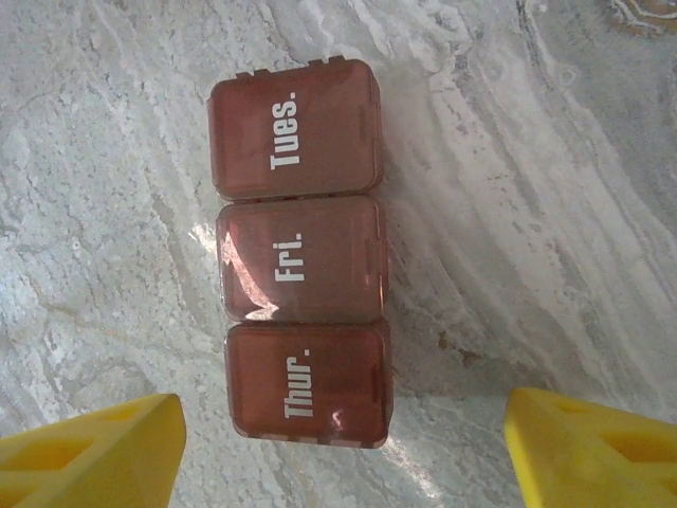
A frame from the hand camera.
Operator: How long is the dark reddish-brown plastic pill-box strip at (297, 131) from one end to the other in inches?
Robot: 1.6
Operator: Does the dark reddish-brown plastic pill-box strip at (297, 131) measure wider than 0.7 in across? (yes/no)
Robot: yes
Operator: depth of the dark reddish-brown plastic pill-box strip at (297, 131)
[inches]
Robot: 3.7
